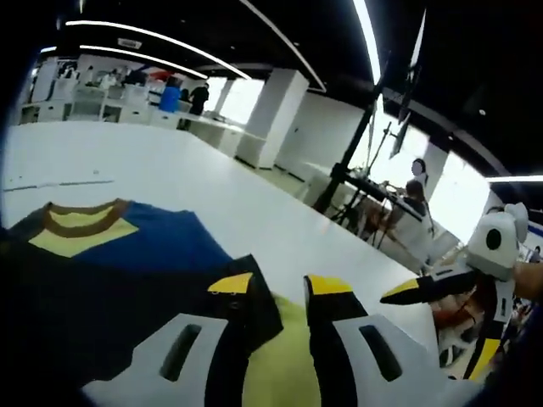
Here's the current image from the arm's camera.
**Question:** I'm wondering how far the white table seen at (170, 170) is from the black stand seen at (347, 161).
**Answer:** 58 centimeters

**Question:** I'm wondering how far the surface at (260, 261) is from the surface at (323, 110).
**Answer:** 510 centimeters

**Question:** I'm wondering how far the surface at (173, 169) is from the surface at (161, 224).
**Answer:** 22 centimeters

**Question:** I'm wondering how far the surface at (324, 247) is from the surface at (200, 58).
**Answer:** 649 centimeters

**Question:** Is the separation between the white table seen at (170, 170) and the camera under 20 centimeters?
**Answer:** no

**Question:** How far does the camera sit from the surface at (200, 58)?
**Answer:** 406 centimeters

